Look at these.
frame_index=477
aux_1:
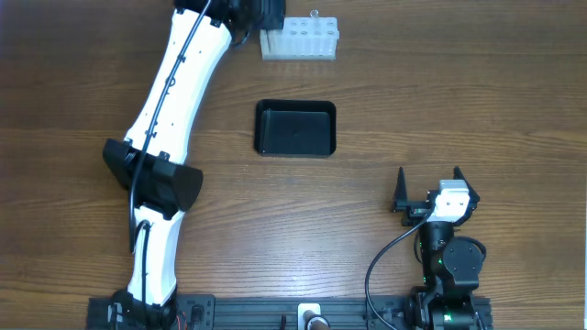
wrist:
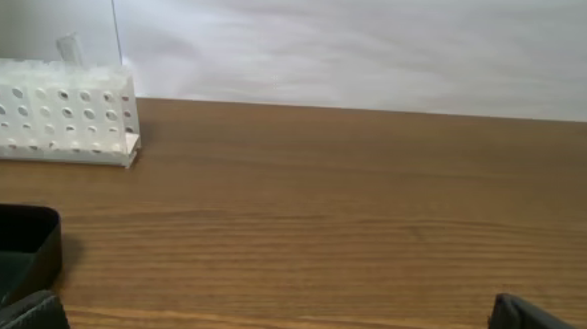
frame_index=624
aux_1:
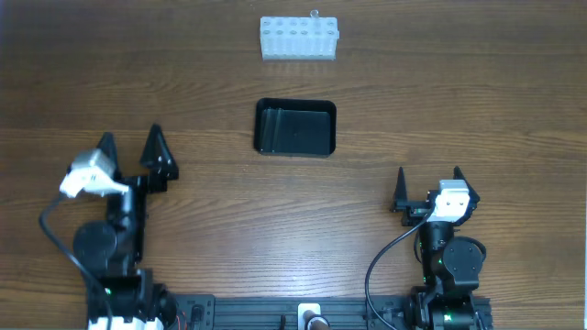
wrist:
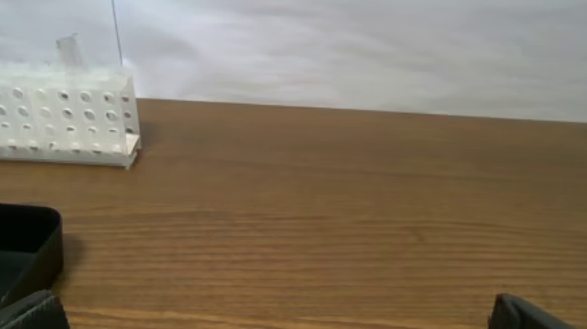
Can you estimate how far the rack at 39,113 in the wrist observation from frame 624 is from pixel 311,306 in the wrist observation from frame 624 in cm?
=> That's roughly 33.1cm.
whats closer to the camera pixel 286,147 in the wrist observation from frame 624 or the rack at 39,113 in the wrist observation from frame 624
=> I'd say the rack at 39,113 in the wrist observation from frame 624.
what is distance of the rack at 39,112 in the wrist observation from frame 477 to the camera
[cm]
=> That's 42.8cm.
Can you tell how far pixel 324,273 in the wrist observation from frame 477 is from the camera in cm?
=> Roughly 34.5cm from the viewpoint.
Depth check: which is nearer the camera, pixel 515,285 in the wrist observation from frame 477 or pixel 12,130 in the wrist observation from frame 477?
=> Pixel 515,285 in the wrist observation from frame 477.
